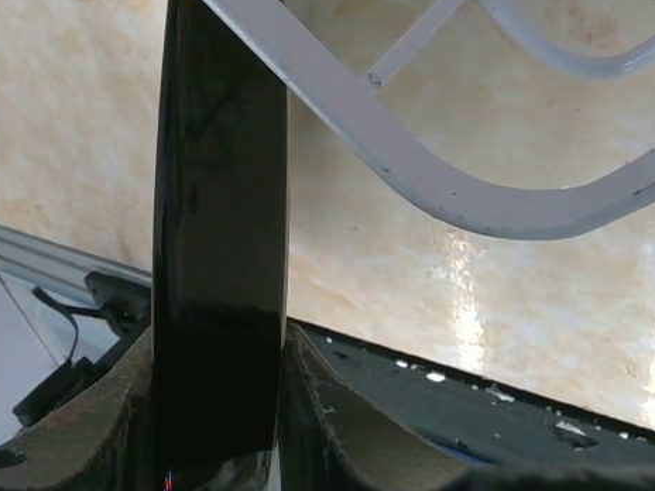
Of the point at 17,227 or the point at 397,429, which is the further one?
the point at 17,227

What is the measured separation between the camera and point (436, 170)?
0.090 meters

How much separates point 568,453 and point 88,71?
0.306m

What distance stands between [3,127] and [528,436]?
15.07 inches

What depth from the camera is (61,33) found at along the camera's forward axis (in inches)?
11.95

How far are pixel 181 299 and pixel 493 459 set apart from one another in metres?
0.275

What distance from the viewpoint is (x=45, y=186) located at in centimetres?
42.7

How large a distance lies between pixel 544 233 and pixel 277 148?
5.0cm

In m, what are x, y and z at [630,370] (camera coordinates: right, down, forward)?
(0.116, 0.048, 0.253)

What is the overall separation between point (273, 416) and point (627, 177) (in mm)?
75

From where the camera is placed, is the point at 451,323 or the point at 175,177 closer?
the point at 175,177

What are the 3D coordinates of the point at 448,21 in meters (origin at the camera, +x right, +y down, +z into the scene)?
(0.037, -0.070, 0.198)

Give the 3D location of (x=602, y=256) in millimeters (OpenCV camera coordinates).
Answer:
(94, 4, 226)

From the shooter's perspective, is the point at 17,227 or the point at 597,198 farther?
the point at 17,227

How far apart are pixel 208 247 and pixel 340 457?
0.159 feet

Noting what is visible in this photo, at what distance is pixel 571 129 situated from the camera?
0.202 m

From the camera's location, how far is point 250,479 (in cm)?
12.0

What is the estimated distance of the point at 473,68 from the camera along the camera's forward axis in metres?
0.205

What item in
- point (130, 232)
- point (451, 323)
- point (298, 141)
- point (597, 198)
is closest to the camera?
point (597, 198)

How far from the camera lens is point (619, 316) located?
0.239m

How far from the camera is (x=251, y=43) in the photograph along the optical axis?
9.0 cm

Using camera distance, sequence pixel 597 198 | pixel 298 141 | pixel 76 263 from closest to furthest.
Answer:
pixel 597 198 → pixel 298 141 → pixel 76 263

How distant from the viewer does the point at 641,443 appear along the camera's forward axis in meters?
0.274
